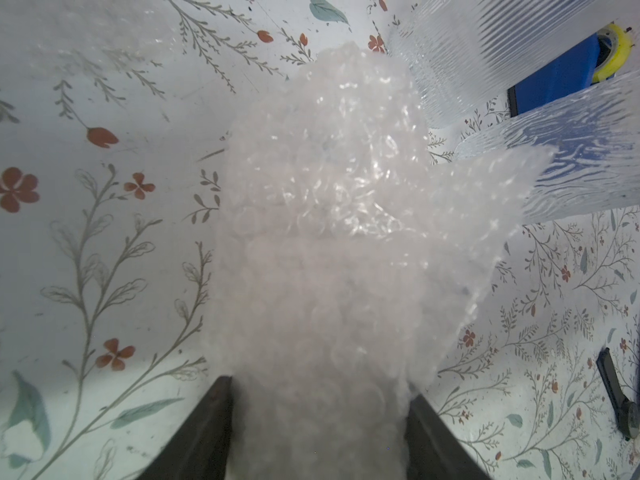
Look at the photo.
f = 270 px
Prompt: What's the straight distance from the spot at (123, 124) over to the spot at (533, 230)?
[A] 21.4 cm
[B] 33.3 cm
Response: [B]

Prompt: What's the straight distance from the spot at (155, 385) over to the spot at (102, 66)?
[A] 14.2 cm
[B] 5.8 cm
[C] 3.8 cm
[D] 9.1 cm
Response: [A]

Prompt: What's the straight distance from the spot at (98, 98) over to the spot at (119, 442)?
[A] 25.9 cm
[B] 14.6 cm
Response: [B]

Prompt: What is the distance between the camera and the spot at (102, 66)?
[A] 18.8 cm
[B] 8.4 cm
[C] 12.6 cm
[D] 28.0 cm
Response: [C]

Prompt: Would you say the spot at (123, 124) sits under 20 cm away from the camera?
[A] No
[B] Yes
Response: [B]

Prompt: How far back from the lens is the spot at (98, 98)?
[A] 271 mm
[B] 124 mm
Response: [B]

